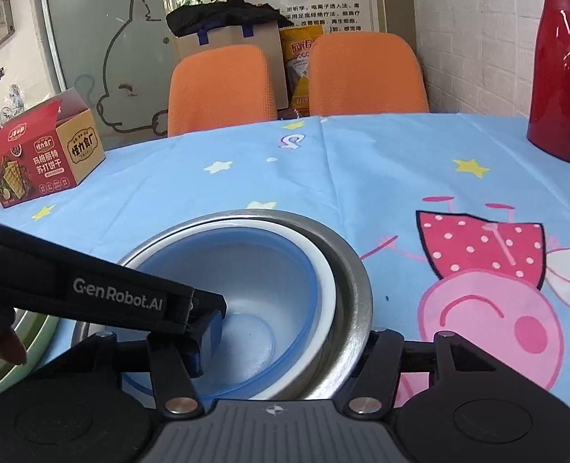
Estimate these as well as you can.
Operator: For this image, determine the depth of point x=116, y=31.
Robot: around 1.165 meters
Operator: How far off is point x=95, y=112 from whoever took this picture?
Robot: around 1.420 meters
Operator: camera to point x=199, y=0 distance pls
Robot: around 1.068 meters
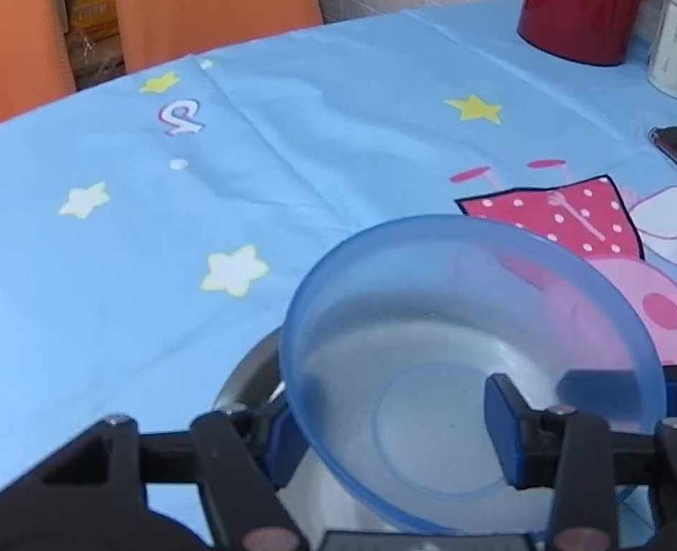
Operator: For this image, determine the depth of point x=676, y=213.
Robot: around 0.316 meters
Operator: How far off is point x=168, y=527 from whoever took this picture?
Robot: around 0.063 meters
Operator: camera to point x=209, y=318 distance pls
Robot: around 0.266 meters
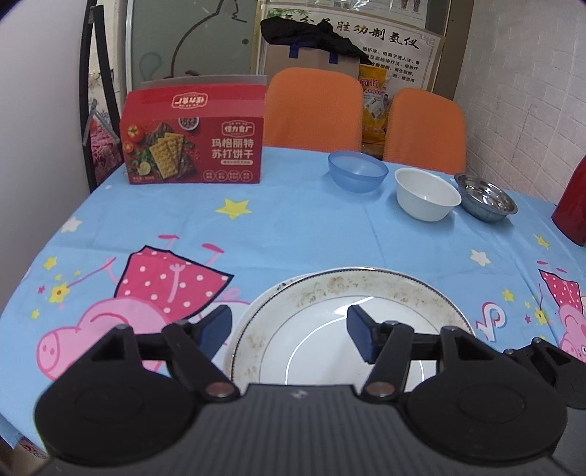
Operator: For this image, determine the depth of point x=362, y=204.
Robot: around 0.400 meters
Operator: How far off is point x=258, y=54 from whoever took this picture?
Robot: around 1.076 meters
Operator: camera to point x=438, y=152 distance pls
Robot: around 0.927 meters
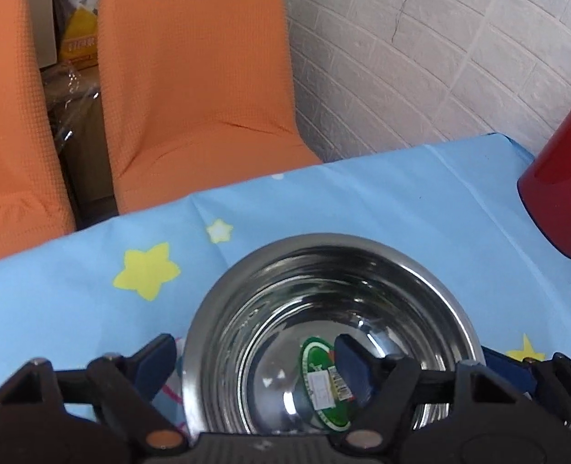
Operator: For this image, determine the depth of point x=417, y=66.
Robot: around 0.534 meters
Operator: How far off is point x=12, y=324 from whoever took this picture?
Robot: around 0.137 meters
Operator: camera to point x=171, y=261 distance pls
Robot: around 0.186 meters
